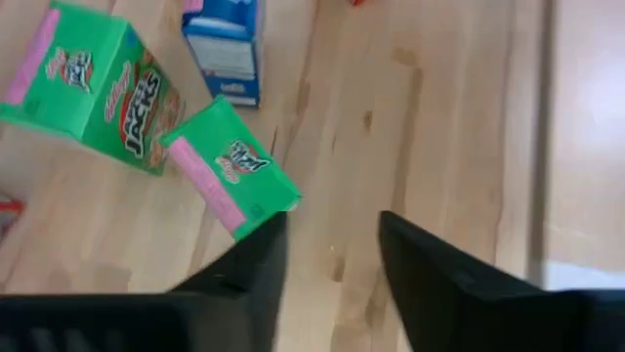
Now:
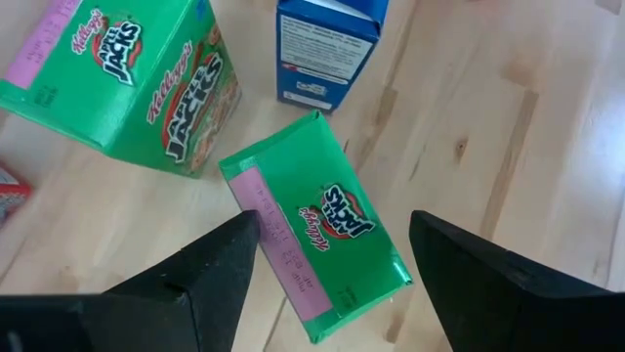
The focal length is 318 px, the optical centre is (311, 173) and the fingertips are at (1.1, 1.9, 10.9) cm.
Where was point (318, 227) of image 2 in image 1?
[230, 168]
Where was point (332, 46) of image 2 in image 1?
[229, 51]
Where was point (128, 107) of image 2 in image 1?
[89, 107]
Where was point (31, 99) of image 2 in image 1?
[22, 110]
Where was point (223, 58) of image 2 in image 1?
[160, 75]
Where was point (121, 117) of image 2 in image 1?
[86, 115]
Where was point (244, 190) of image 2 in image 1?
[178, 153]
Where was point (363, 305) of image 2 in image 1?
[269, 214]
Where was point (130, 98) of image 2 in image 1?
[90, 101]
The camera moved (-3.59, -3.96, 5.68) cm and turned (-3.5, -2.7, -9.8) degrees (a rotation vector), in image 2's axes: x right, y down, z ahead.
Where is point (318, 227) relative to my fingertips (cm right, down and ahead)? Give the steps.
Match in image 1: (230, 168)
Lens distortion: small
Without the rotation = (230, 168) rotated by (3.5, 2.7, 9.8) degrees = (249, 136)
Parallax in y = 136 − 227 = -91 px
Pixels from centre = 136 − 173 = -37 px
Depth = (focal length × move down − pixels from centre × move ahead) ÷ parallax = (318 × (-3.96) − (-37) × 5.68) ÷ (-91) = (-1259.28 − (-210.16)) ÷ (-91) = -1049.12 ÷ (-91) = 11.5 cm
Right of the camera = (x − centre x) × depth ÷ focal length = (318 − 311) × 11.5 ÷ 318 = 0.3 cm
Down from the camera = (y − centre y) × depth ÷ focal length = (227 − 173) × 11.5 ÷ 318 = 2.0 cm
Offset = (right, down, depth) − fingertips = (0.3, 2.0, 11.5) − (1.1, 1.9, 10.9) = (-0.8, 0.1, 0.6) cm
Is that point where the fingertips would close? maybe
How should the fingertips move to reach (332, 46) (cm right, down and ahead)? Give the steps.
Match in image 1: (229, 51)
Lens distortion: small
Without the rotation = (229, 51) rotated by (3.5, 2.7, 9.8) degrees = (267, 18)
Parallax in x = 267 − 332 = -65 px
Pixels from centre = 267 − 311 = -44 px
Depth = (focal length × move right − pixels from centre × move ahead) ÷ parallax = (318 × (-3.59) − (-44) × 5.68) ÷ (-65) = (-1141.62 − (-249.92)) ÷ (-65) = -891.7 ÷ (-65) = 13.7 cm
Right of the camera = (x − centre x) × depth ÷ focal length = (332 − 311) × 13.7 ÷ 318 = 0.9 cm
Down from the camera = (y − centre y) × depth ÷ focal length = (46 − 173) × 13.7 ÷ 318 = -5.5 cm
Offset = (right, down, depth) − fingertips = (0.9, -5.5, 13.7) − (1.1, 1.9, 10.9) = (-0.2, -7.4, 2.8) cm
Is that point where the fingertips would close? no
